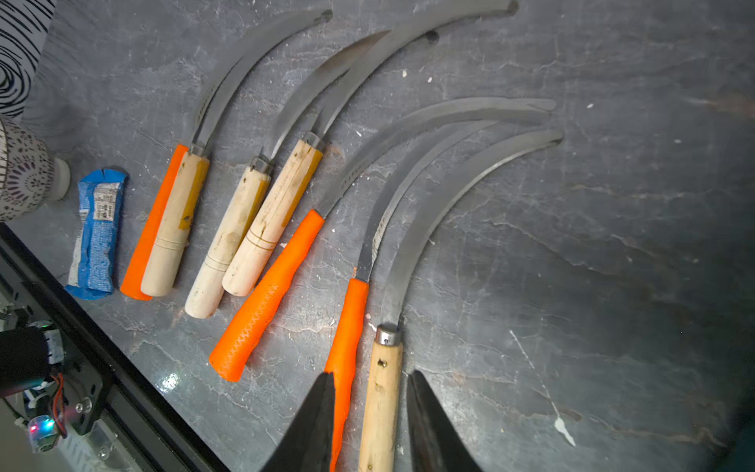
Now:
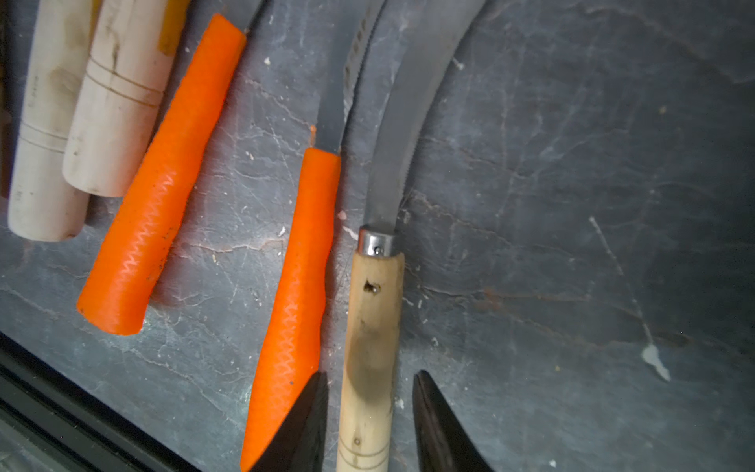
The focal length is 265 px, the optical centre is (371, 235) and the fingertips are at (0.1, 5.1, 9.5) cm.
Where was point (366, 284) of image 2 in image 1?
[379, 360]
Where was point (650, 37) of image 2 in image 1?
[527, 239]
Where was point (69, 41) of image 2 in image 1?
[239, 220]
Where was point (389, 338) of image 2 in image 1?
[392, 396]
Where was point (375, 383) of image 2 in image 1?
[383, 426]
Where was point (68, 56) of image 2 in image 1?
[237, 226]
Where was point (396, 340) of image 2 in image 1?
[397, 399]
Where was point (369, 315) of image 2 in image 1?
[380, 380]
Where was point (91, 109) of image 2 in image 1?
[245, 254]
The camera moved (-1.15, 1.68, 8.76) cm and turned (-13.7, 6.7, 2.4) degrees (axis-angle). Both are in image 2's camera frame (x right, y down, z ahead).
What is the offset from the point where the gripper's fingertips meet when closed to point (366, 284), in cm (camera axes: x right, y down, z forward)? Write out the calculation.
Match in image 1: (379, 360)
Lens distortion: small
Without the rotation = (379, 360) rotated by (13.7, -6.7, -2.4) degrees = (352, 290)
Shift in x = 352 - 366 = -14 px
Pixels from centre = 352 - 371 = -19 px
Depth = (focal length * move right - pixels from centre * move ahead) / shift = (265 * (-1.15) - (-19) * 8.76) / (-14) = (-304.75 - (-166.44)) / (-14) = -138.31 / (-14) = 9.9 cm
Right of the camera = (x - centre x) * depth / focal length = (366 - 371) * 9.9 / 265 = -0.2 cm
Down from the camera = (y - centre y) * depth / focal length = (284 - 235) * 9.9 / 265 = 1.8 cm
From the fingertips = (right, down, depth) - fingertips = (-0.2, 1.8, 9.9) - (0.1, 5.1, 9.5) = (-0.3, -3.3, 0.4) cm
If I closed now, would that point be between the fingertips? no
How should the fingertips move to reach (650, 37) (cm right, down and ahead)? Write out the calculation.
Match in image 1: (527, 239)
Lens distortion: small
Without the rotation = (527, 239) rotated by (13.7, -6.7, -2.4) degrees = (490, 170)
Shift in x = 490 - 650 = -160 px
Pixels from centre = 490 - 371 = 119 px
Depth = (focal length * move right - pixels from centre * move ahead) / shift = (265 * (-1.15) - 119 * 8.76) / (-160) = (-304.75 - 1042.44) / (-160) = -1347.19 / (-160) = 8.4 cm
Right of the camera: about 8.9 cm
Down from the camera: about -5.9 cm
From the fingertips = (right, down, depth) - fingertips = (8.9, -5.9, 8.4) - (0.1, 5.1, 9.5) = (8.8, -11.0, -1.1) cm
If I closed now, would that point be between the fingertips? no
